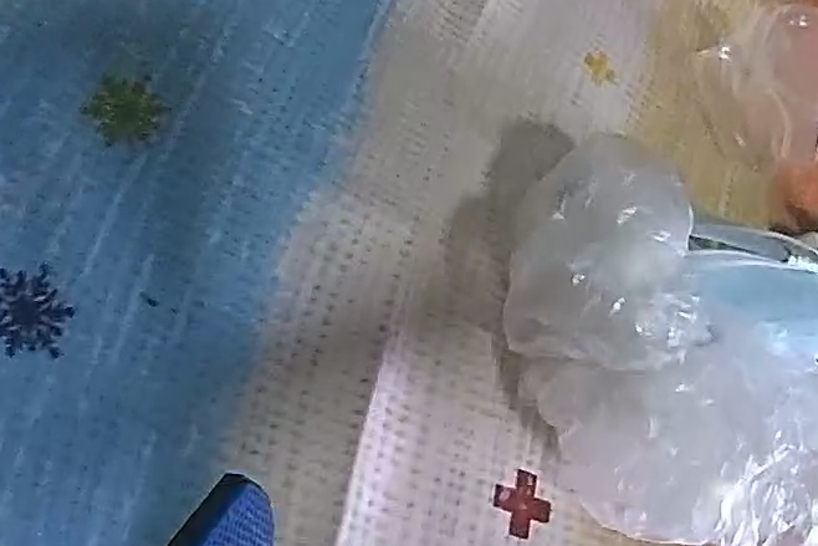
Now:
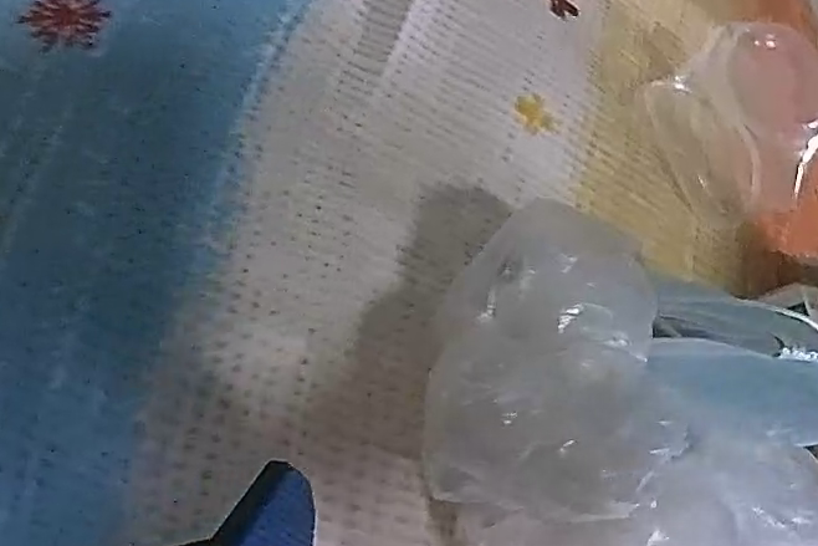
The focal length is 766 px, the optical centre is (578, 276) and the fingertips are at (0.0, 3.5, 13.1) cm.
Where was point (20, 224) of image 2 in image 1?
[188, 113]
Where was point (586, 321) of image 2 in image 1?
[638, 220]
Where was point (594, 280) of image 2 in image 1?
[647, 191]
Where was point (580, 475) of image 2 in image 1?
[626, 330]
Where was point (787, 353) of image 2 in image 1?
[794, 263]
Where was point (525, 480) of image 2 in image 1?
[584, 339]
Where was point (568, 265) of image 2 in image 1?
[627, 179]
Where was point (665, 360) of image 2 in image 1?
[699, 265]
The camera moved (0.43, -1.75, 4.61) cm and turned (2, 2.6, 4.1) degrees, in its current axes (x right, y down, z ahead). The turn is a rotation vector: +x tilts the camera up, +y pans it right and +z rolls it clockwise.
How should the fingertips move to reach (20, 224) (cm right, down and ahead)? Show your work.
Same point in image 1: (188, 113)
Lens distortion: too large to triangulate
Depth ≈ 12.9 cm
Right of the camera ≈ -11.7 cm
Down from the camera ≈ -1.1 cm
From the fingertips = (right, down, depth) - fingertips = (-11.7, -1.1, 12.9) - (0.0, 3.5, 13.1) = (-11.7, -4.6, -0.2) cm
Is that point where the fingertips would close? no
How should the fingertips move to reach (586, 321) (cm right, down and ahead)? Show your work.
Same point in image 1: (638, 220)
Lens distortion: small
Without the rotation = (638, 220) rotated by (-2, -2.6, -4.1) degrees = (600, 244)
Disparity in y = 244 - 321 = -77 px
Pixels from centre = 244 - 276 = -32 px
Depth = (focal length × move down - pixels from centre × move ahead) / disparity = (766 × (-1.75) - (-32) × 4.61) / (-77) = (-1340.5 - (-147.52)) / (-77) = -1192.98 / (-77) = 15.5 cm
Right of the camera = (x - centre x) × depth / focal length = (586 - 578) × 15.5 / 766 = 0.2 cm
Down from the camera = (y - centre y) × depth / focal length = (321 - 276) × 15.5 / 766 = 0.9 cm
From the fingertips = (right, down, depth) - fingertips = (0.2, 0.9, 15.5) - (0.0, 3.5, 13.1) = (0.2, -2.6, 2.4) cm
Is that point where the fingertips would close? no
